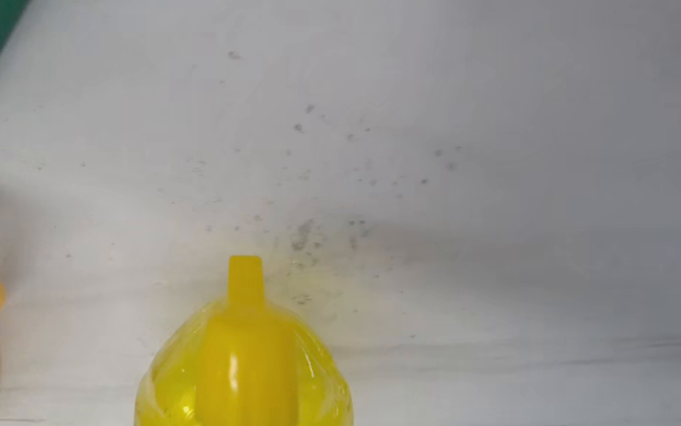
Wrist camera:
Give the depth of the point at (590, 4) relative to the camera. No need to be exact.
around 34 centimeters
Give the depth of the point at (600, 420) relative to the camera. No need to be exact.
around 30 centimeters
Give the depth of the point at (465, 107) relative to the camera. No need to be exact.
around 32 centimeters
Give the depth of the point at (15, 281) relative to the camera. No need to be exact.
around 26 centimeters
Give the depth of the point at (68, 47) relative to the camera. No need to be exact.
around 29 centimeters
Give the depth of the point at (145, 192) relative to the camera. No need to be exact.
around 28 centimeters
